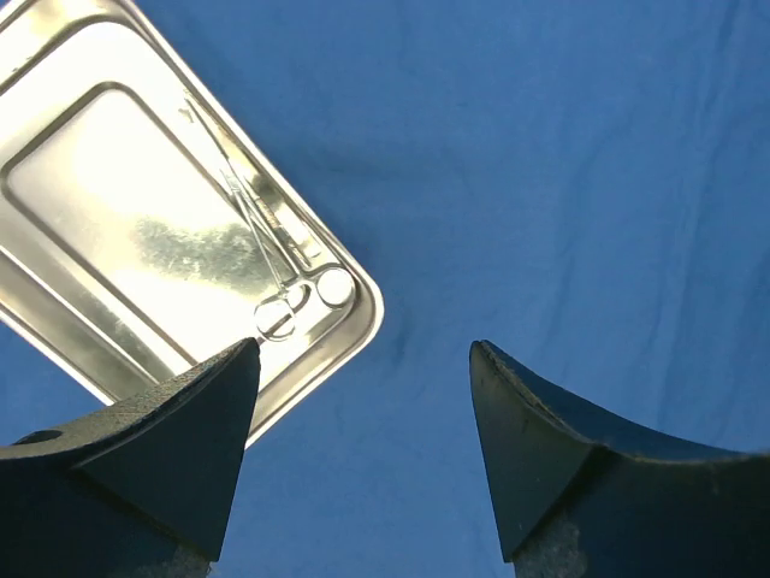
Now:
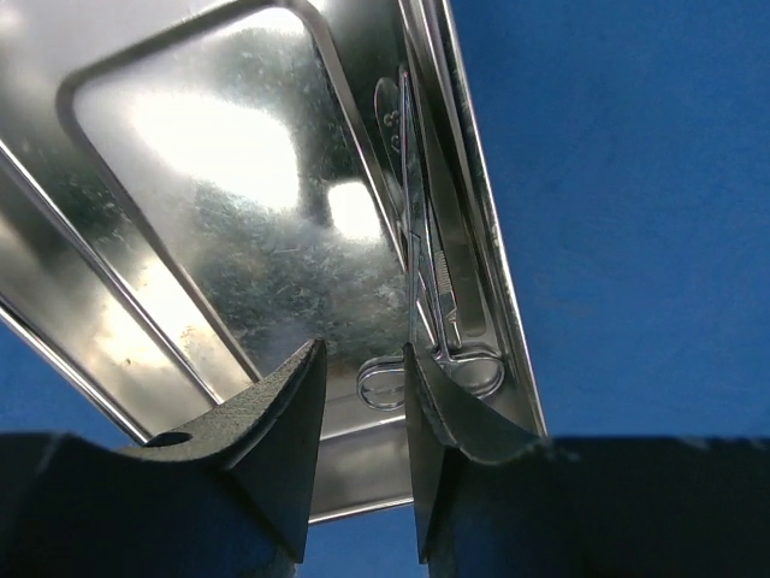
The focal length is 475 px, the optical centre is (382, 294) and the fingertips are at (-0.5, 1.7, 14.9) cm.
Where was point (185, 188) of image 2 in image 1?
[87, 212]
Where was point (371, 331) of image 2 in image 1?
[243, 276]
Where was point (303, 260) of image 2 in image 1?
[176, 236]
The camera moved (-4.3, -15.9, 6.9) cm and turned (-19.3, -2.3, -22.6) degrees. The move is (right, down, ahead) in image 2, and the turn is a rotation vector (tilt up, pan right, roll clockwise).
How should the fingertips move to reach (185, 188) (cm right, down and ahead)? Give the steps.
Same point in image 1: (87, 212)
Lens distortion: small
Without the rotation = (87, 212) rotated by (19.3, 2.3, 22.6) degrees = (160, -89)
Disparity in y = -89 - 188 = -277 px
Pixels from centre = -89 - 294 = -383 px
Depth = (focal length * move down - pixels from centre * move ahead) / disparity = (475 * (-15.9) - (-383) * 6.9) / (-277) = (-7552.5 - (-2642.7)) / (-277) = -4909.8 / (-277) = 17.7 cm
Right of the camera = (x - centre x) * depth / focal length = (185 - 382) * 17.7 / 475 = -7.3 cm
Down from the camera = (y - centre y) * depth / focal length = (188 - 294) * 17.7 / 475 = -3.9 cm
From the fingertips = (right, down, depth) - fingertips = (-7.3, -3.9, 17.7) - (-0.5, 1.7, 14.9) = (-6.8, -5.6, 2.8) cm
Between the fingers? no
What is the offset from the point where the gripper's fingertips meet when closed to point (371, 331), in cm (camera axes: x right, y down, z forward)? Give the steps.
Same point in image 1: (243, 276)
Lens distortion: small
Without the rotation = (243, 276) rotated by (19.3, 2.3, 22.6) degrees = (303, 58)
Disparity in y = 58 - 331 = -273 px
Pixels from centre = 58 - 294 = -236 px
Depth = (focal length * move down - pixels from centre * move ahead) / disparity = (475 * (-15.9) - (-236) * 6.9) / (-273) = (-7552.5 - (-1628.4)) / (-273) = -5924.1 / (-273) = 21.7 cm
Right of the camera = (x - centre x) * depth / focal length = (371 - 382) * 21.7 / 475 = -0.5 cm
Down from the camera = (y - centre y) * depth / focal length = (331 - 294) * 21.7 / 475 = 1.7 cm
From the fingertips = (right, down, depth) - fingertips = (-0.5, 1.7, 21.7) - (-0.5, 1.7, 14.9) = (0.0, 0.0, 6.8) cm
Between the fingers? no
